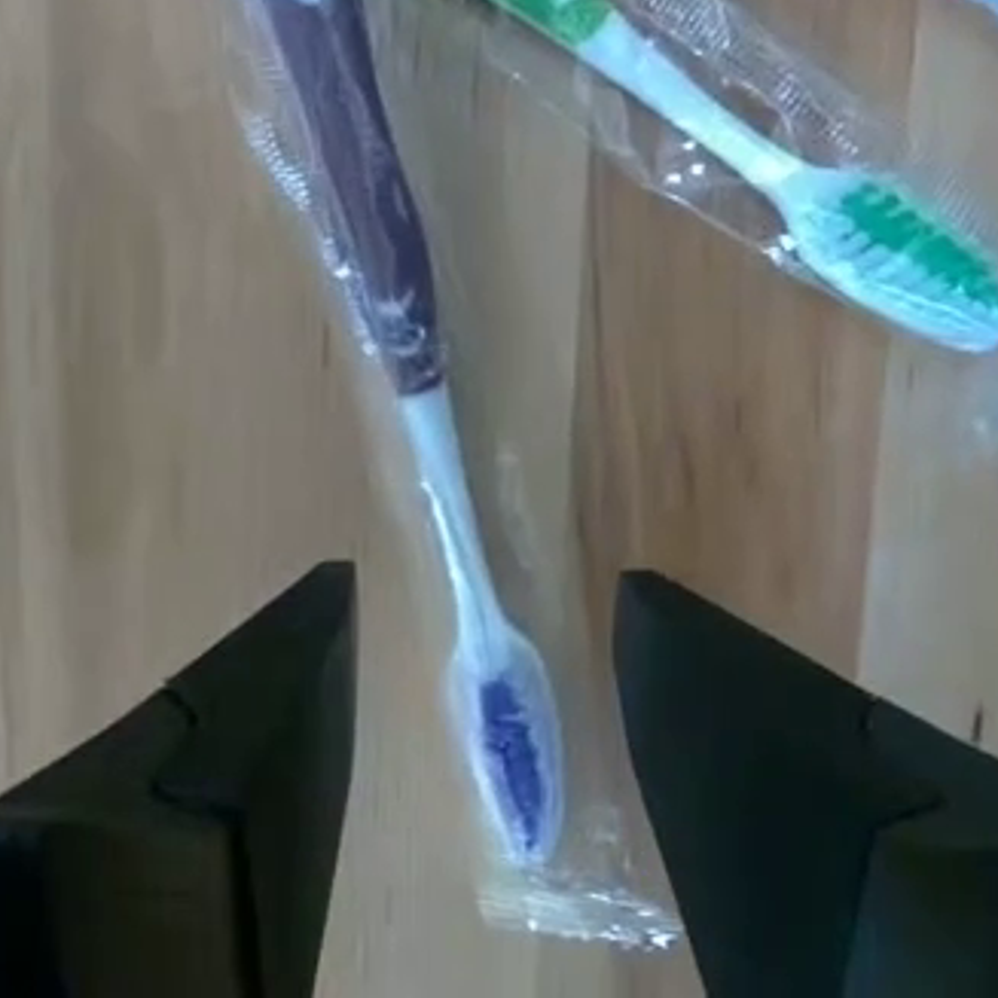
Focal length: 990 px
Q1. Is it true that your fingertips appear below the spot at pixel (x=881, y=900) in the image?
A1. no

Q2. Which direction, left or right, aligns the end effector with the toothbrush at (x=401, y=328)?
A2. left

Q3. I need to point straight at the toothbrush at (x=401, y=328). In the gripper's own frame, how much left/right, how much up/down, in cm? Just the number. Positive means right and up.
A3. -1.0, 2.7

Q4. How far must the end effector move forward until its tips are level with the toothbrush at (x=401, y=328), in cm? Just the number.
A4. 3.1

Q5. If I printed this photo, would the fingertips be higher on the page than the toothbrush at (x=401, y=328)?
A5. no

